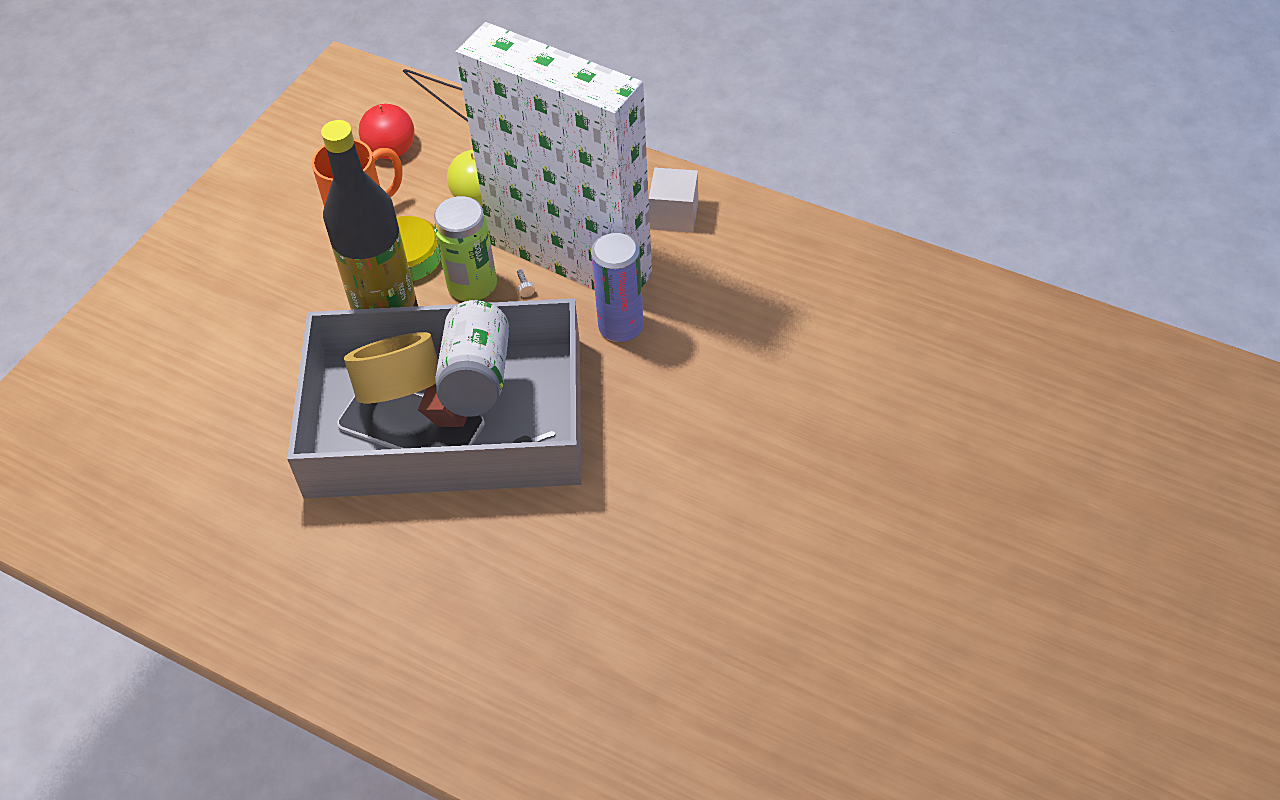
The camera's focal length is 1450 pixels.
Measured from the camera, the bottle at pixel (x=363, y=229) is 1.53m away.
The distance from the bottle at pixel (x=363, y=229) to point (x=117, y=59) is 2.16m.
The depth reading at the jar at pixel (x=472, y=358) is 1.49m.
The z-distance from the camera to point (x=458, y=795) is 1.35m.
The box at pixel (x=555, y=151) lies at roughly 1.57m from the camera.
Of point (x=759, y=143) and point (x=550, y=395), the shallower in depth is point (x=550, y=395).
